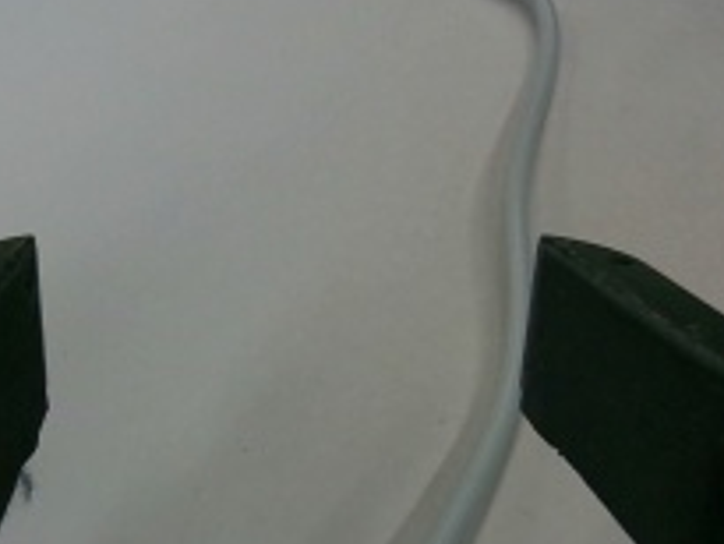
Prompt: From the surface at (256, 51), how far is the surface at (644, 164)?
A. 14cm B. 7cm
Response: A

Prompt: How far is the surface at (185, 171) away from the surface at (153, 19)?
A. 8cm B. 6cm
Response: A

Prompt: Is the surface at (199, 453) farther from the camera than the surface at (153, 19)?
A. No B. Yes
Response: A

